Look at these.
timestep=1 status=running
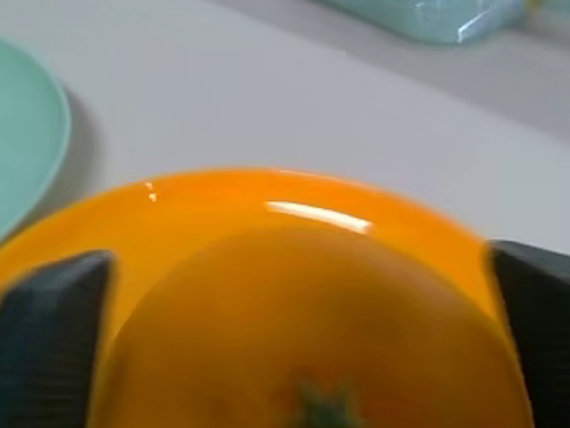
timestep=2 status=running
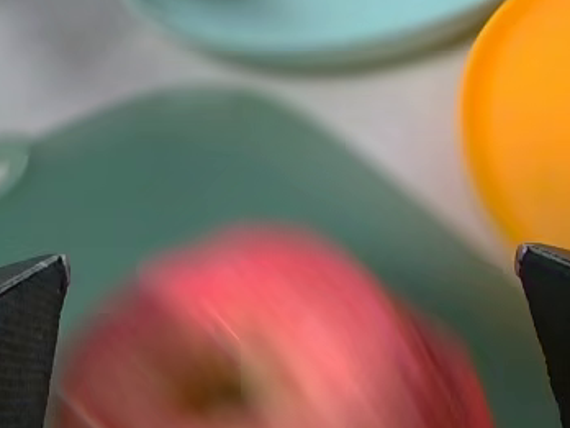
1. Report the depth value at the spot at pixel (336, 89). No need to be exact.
The depth at the spot at pixel (336, 89) is 243 mm.
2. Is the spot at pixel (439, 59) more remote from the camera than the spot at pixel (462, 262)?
yes
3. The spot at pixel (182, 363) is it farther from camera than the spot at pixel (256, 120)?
no
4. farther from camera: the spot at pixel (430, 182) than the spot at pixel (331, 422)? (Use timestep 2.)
yes
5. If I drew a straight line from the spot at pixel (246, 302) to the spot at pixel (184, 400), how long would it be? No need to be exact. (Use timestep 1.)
Taking depth into account, the spot at pixel (246, 302) and the spot at pixel (184, 400) are 17 mm apart.
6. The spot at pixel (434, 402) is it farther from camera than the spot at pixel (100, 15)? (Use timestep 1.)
no
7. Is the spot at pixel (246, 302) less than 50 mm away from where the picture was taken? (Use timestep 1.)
no
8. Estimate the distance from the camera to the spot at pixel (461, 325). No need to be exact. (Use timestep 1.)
The camera is separated from the spot at pixel (461, 325) by 93 mm.
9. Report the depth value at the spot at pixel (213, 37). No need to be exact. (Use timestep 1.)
The spot at pixel (213, 37) has a depth from the camera of 383 mm.
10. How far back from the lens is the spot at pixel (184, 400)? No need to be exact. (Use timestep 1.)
Relative to the camera, the spot at pixel (184, 400) sits at a depth of 86 mm.
